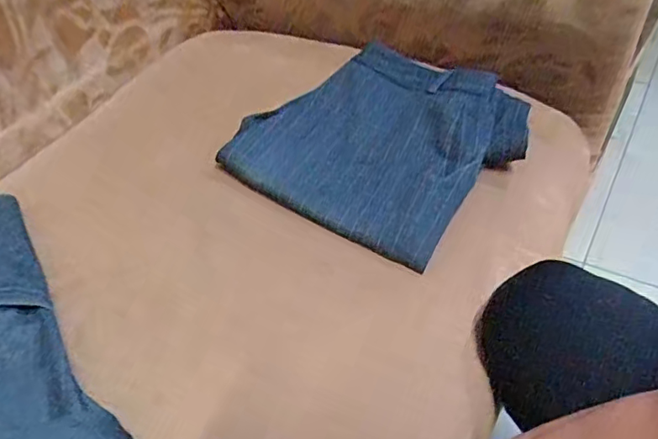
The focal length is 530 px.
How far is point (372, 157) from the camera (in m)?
0.569
